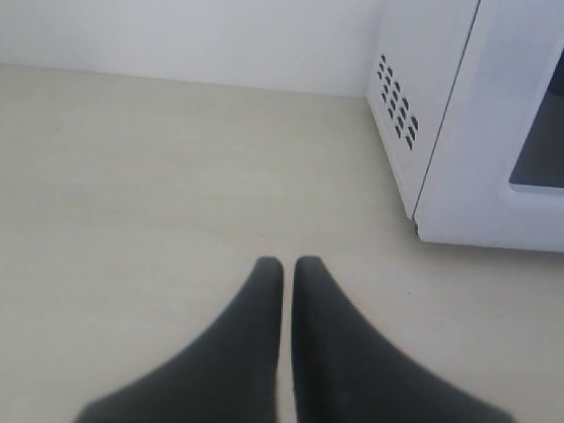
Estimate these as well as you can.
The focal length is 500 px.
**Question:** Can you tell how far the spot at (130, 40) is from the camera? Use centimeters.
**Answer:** 59.5 centimeters

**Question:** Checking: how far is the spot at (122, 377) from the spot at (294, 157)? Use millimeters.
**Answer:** 288 millimeters

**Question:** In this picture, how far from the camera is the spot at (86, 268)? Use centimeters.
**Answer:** 37.3 centimeters

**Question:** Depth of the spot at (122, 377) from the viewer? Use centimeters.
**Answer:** 30.5 centimeters

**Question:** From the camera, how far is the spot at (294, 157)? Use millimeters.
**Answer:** 524 millimeters

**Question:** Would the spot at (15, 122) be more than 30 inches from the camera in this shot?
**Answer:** no

